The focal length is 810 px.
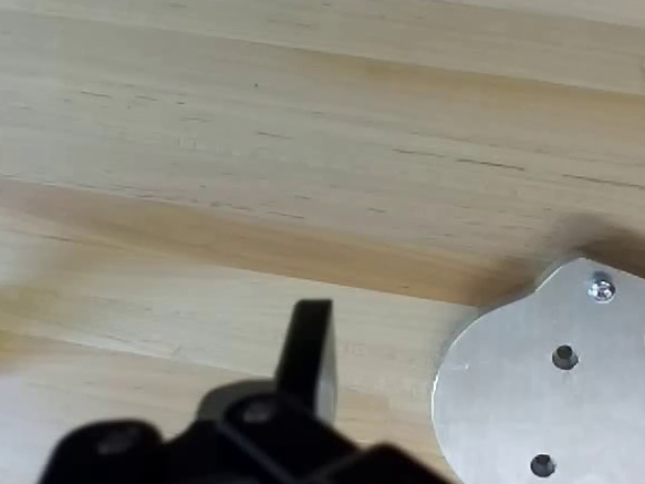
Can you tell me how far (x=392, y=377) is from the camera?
497mm

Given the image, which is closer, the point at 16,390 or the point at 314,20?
the point at 314,20

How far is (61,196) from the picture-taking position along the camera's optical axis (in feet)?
1.683

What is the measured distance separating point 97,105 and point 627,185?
0.311m

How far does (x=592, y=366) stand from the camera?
44.8 cm

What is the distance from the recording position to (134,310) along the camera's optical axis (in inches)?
20.57

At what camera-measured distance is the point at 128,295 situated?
1.708 ft

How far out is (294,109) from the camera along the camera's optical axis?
46.7cm

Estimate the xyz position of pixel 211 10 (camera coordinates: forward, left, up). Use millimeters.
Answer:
(463, 62, 131)

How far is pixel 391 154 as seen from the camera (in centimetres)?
46.2

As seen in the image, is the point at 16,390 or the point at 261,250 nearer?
the point at 261,250

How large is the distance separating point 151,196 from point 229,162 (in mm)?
55

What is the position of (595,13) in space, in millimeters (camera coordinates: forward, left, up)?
(418, -146, 122)

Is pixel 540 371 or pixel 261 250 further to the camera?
pixel 261 250

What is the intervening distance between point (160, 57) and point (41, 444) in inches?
10.77

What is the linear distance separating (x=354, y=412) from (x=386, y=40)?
0.228 m

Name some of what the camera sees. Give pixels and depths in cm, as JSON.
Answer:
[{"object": "drilled silver plate", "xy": [636, 420], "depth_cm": 45.1}, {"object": "wooden bench", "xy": [236, 65], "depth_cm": 46.8}]

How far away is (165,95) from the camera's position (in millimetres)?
482
